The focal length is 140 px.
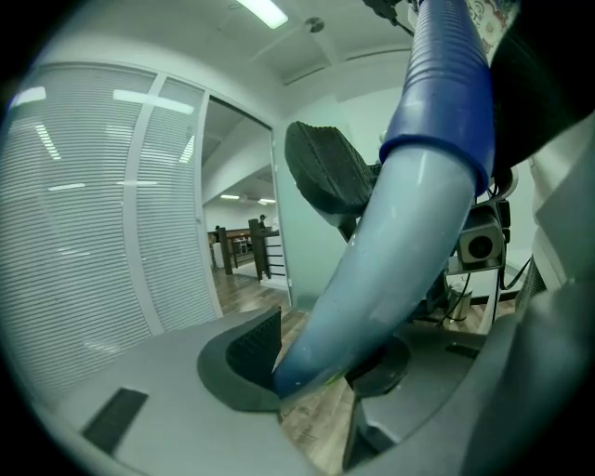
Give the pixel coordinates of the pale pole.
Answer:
(399, 223)

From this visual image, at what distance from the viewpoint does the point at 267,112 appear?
1.423 metres

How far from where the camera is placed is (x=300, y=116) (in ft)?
4.378

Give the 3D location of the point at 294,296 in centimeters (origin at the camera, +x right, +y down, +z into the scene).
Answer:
(-9.1, 74.9, 173.1)

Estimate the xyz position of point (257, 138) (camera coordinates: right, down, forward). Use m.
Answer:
(-0.832, -1.931, 2.292)

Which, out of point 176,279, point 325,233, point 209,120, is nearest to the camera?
point 176,279

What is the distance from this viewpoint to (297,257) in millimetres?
1620

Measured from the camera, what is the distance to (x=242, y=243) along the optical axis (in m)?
4.285

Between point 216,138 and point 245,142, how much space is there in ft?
3.712

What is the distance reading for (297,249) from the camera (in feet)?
5.240

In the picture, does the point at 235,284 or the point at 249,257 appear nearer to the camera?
the point at 235,284

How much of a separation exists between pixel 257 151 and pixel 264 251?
6.449ft

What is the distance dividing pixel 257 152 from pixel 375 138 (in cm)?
213.5

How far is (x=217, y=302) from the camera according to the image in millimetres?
935

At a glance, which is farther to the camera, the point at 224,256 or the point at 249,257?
the point at 249,257

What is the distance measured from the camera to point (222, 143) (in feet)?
9.663

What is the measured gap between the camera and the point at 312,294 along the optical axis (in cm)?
157.0

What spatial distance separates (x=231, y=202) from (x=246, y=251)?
165.8 centimetres
